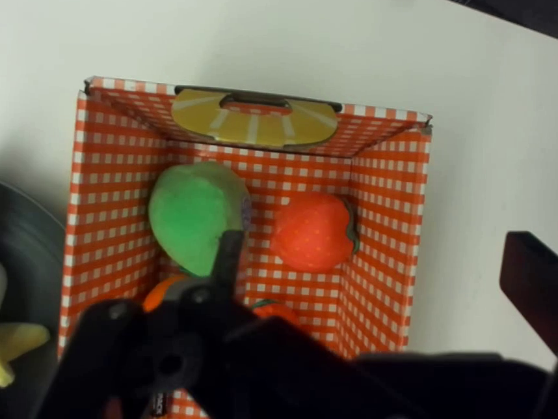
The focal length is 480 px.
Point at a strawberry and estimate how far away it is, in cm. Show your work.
Pixel: (313, 231)
Opposite edges: (309, 272), (318, 193)
Span in the image = √((318 - 309)² + (272 - 193)²) = 80 px
Actual span ≈ 4.9 cm
Distance from the camera = focal length · actual span / span in the image = 480 · 4.9 / 80 = 29.4 cm
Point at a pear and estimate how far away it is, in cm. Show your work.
Pixel: (195, 214)
Opposite edges: (164, 250), (229, 168)
Span in the image = √((229 - 164)² + (250 - 168)²) = 105 px
Actual span ≈ 6.5 cm
Distance from the camera = focal length · actual span / span in the image = 480 · 6.5 / 105 = 29.7 cm
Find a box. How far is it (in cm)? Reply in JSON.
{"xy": [111, 210], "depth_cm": 27.4}
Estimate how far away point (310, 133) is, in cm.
21.9
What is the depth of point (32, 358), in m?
0.34
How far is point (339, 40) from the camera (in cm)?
33.6
